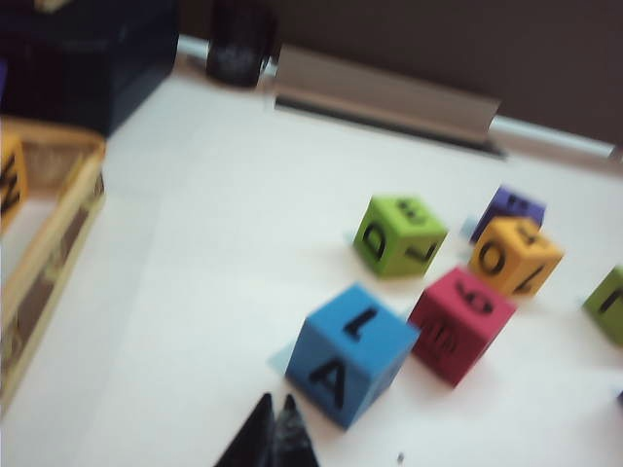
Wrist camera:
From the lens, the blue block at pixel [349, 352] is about 23.0 cm away.
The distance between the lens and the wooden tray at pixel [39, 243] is 24.0 cm.
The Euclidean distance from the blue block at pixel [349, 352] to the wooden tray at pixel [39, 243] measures 17.7 cm.
